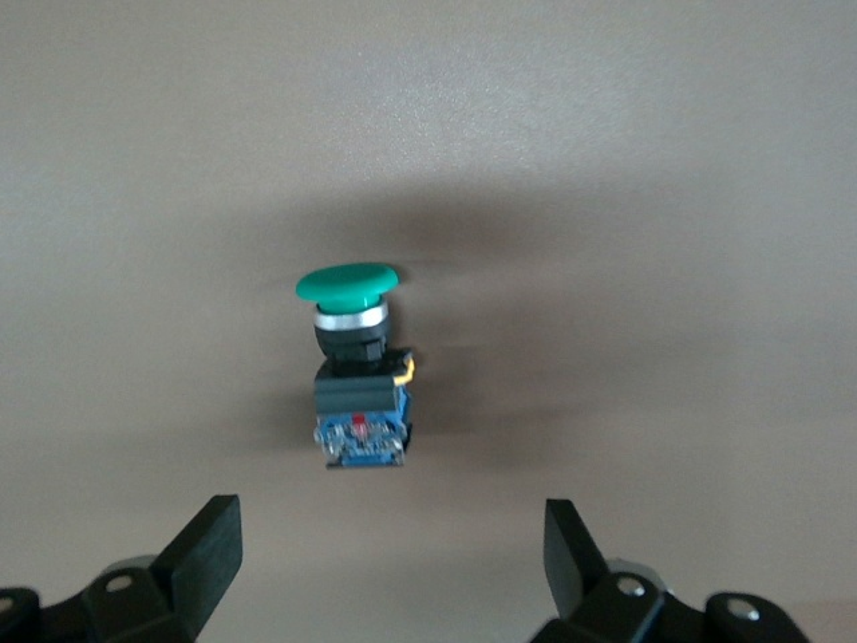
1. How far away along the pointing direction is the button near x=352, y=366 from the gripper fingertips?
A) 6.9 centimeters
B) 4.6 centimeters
B
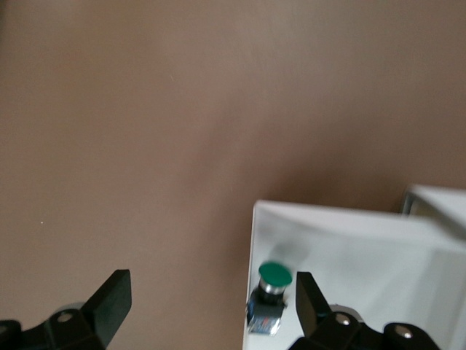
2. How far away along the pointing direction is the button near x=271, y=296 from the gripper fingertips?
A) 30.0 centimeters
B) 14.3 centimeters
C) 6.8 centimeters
B
